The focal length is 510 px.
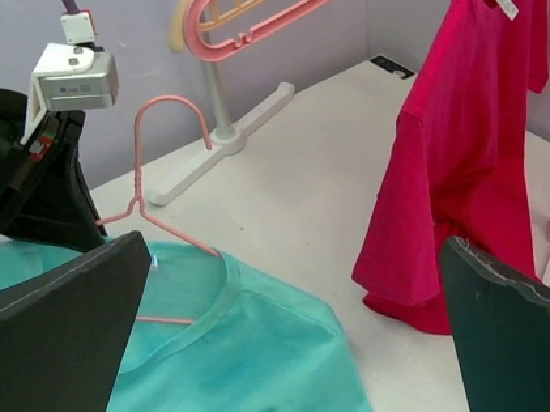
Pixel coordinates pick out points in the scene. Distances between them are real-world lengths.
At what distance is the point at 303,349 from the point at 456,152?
11.50 inches

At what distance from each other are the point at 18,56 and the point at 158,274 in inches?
18.48

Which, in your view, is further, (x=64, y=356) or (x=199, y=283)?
(x=199, y=283)

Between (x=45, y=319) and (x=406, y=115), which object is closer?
(x=45, y=319)

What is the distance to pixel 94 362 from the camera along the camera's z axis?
0.391ft

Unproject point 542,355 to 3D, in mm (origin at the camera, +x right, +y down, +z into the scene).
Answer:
(45, 25, 83)

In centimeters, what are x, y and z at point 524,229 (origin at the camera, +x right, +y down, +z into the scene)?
(33.7, 3.2, 66.7)

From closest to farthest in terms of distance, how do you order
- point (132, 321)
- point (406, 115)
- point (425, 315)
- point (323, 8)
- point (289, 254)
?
point (132, 321)
point (406, 115)
point (425, 315)
point (289, 254)
point (323, 8)

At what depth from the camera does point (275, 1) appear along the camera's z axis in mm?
906

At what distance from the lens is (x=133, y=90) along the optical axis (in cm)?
86.9

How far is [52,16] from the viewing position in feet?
2.433

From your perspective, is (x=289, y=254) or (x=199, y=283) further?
(x=289, y=254)

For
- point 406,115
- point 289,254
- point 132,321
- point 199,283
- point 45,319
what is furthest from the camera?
point 289,254

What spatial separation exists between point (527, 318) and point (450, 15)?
0.385 m

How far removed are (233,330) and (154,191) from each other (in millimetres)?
402

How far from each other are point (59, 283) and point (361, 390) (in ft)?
1.531

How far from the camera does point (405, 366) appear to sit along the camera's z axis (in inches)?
22.61

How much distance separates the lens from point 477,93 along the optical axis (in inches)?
20.30

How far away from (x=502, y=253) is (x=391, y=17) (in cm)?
58.7

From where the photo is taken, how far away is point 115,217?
0.760 meters

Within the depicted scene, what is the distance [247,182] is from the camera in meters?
0.844

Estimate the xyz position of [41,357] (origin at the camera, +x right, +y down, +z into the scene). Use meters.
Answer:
(-0.042, 0.028, 0.097)

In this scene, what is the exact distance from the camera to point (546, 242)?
657 mm
